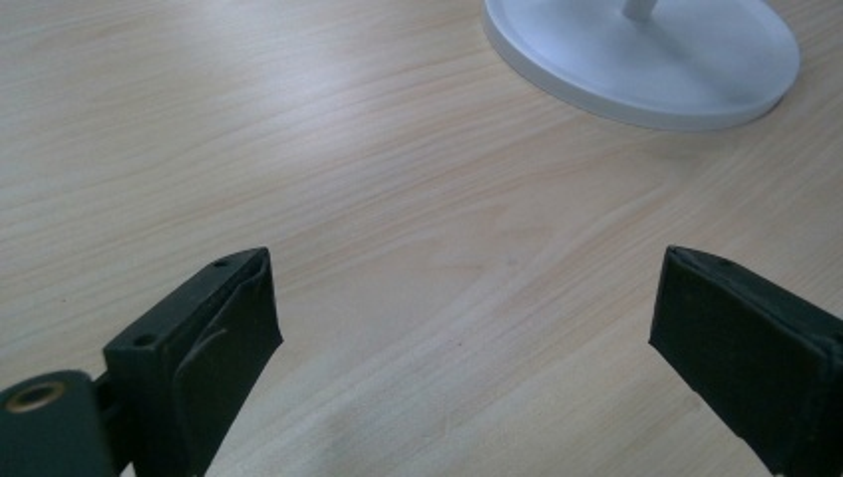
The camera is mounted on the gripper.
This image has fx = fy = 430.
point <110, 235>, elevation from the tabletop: 0 millimetres
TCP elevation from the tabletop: 64 millimetres
